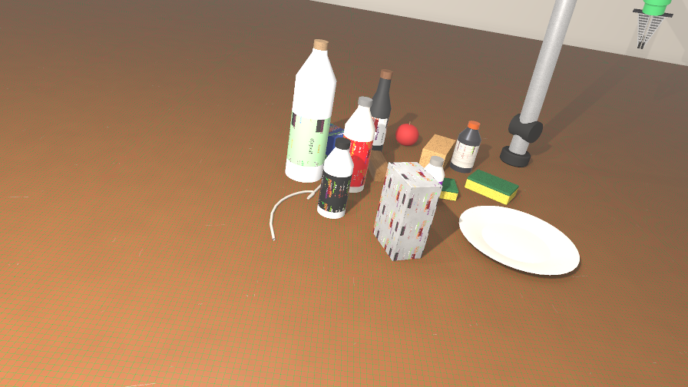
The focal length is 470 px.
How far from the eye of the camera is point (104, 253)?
0.77m

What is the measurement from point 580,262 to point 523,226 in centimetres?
13.9

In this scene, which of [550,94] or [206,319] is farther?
[550,94]

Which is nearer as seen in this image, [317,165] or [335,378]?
[335,378]

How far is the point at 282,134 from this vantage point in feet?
4.31

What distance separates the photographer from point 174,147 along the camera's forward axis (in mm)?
1138

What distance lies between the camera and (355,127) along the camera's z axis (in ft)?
3.32

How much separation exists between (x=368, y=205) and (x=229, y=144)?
0.41m

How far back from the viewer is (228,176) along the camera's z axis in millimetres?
1055

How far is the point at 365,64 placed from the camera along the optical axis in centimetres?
218.3

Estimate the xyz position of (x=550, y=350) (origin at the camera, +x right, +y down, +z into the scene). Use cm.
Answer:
(32.3, 24.5, 73.9)

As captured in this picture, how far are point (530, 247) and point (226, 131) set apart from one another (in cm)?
81.0

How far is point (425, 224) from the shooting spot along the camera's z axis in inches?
33.79

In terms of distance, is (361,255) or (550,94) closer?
(361,255)

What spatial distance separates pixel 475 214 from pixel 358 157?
11.48 inches

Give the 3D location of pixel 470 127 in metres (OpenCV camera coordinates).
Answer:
(0.332, -0.173, 1.242)

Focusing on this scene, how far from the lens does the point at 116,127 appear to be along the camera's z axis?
1.18 meters

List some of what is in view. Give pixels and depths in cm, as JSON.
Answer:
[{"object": "plate", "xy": [519, 240], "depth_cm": 100.9}, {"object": "block", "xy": [378, 166], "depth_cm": 116.8}, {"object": "box", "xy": [406, 210], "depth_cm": 82.4}]
